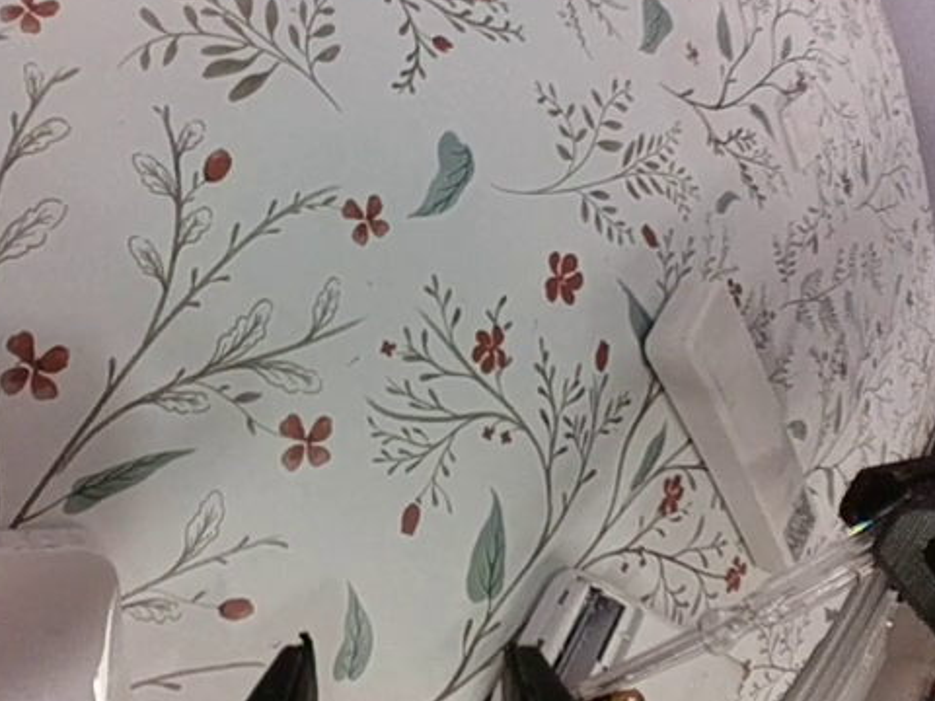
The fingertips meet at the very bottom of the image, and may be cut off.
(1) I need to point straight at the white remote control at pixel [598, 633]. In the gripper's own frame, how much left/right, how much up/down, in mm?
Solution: Go 57 millimetres right and 71 millimetres down.
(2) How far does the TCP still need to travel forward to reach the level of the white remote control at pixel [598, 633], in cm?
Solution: Around 6.3 centimetres forward.
